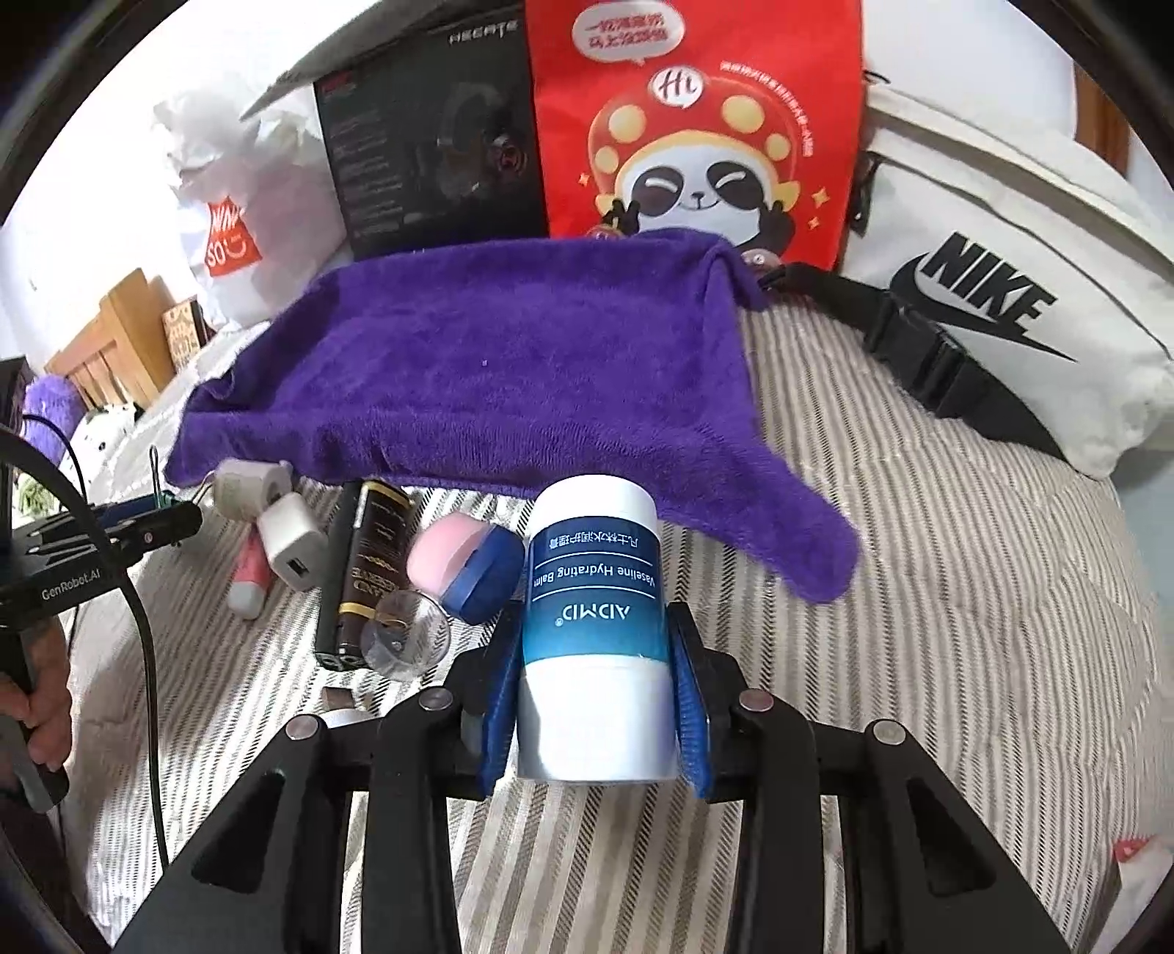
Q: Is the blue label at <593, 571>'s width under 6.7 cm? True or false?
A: True.
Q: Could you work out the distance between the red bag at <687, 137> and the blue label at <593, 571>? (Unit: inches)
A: About 11.7 in apart.
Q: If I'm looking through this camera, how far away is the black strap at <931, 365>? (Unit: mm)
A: 198 mm or so.
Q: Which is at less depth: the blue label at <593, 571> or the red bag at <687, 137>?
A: I'd say the blue label.
